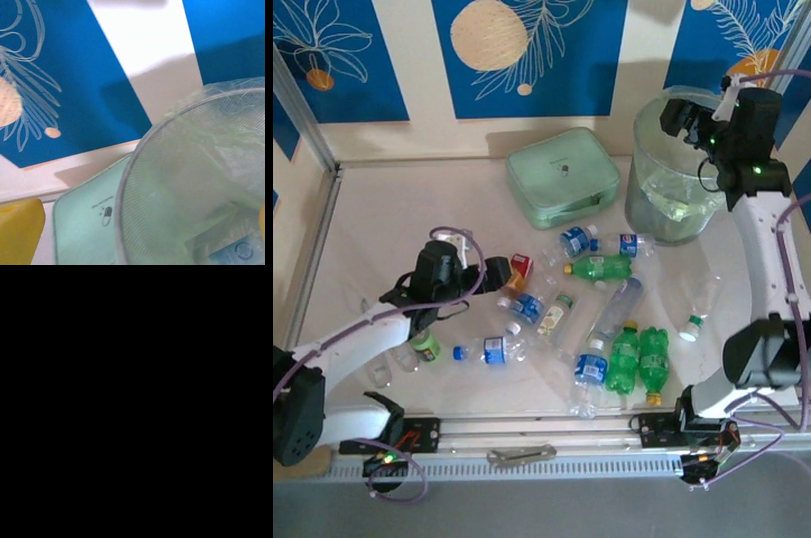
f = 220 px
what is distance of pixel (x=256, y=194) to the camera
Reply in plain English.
Looks like 34.4 cm.
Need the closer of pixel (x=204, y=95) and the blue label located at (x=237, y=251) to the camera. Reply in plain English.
Pixel (x=204, y=95) is in front.
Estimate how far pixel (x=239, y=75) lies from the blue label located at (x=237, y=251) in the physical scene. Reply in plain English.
The distance is about 29.4 cm.
